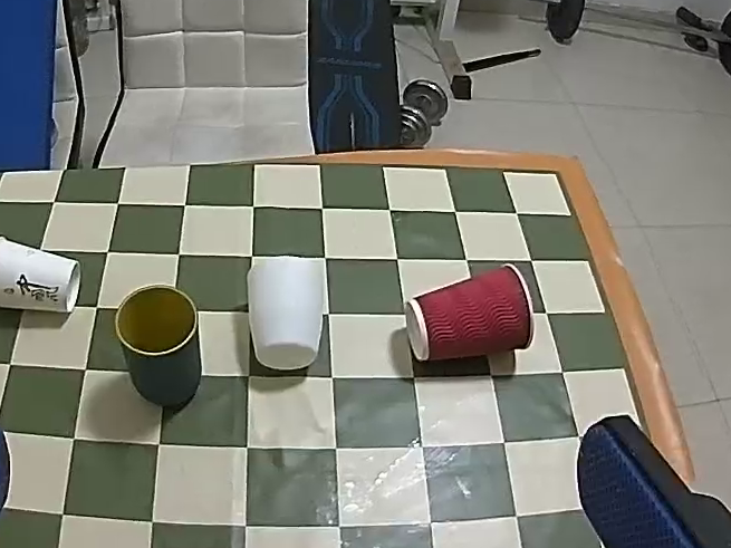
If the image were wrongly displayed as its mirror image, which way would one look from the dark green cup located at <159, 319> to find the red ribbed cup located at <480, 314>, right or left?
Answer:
left
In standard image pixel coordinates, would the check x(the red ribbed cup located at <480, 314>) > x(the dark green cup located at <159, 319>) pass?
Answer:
yes
